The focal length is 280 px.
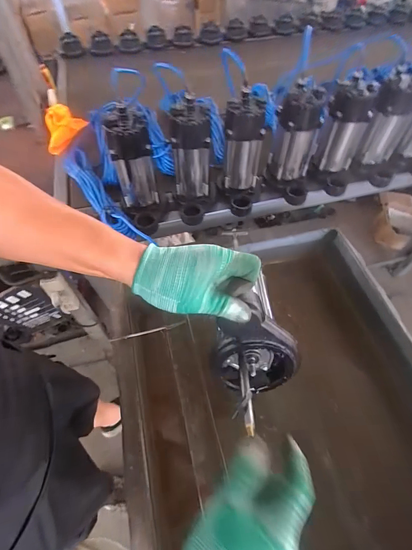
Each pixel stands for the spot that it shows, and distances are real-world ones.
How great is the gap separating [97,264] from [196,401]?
317mm

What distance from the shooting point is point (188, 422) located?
487 millimetres

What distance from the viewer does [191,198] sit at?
72.7 centimetres

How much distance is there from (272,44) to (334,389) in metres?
1.528

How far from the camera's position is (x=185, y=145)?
615mm

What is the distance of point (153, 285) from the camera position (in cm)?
28.5

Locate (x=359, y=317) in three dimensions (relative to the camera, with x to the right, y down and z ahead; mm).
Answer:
(435, 121, 797)

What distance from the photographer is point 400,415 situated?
69.2 centimetres

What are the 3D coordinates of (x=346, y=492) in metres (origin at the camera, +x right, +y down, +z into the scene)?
(0.313, 0.485, 0.627)

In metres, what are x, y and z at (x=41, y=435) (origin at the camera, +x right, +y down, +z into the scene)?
(-0.222, 0.216, 0.377)

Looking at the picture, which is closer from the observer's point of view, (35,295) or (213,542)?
(213,542)

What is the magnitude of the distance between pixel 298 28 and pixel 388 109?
101.1cm

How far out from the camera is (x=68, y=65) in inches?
47.34

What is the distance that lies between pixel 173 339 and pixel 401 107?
759 mm

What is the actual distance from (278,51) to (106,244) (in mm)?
1572

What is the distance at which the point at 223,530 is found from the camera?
0.246 metres

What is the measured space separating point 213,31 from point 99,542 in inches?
82.29

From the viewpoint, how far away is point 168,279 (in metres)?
0.285

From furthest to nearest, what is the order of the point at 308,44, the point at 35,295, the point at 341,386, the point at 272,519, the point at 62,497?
the point at 35,295 > the point at 341,386 > the point at 308,44 > the point at 62,497 > the point at 272,519

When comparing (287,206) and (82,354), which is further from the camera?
(82,354)

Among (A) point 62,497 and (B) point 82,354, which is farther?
(B) point 82,354

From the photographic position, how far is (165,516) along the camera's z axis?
0.615 metres

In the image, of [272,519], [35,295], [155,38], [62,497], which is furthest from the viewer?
[155,38]
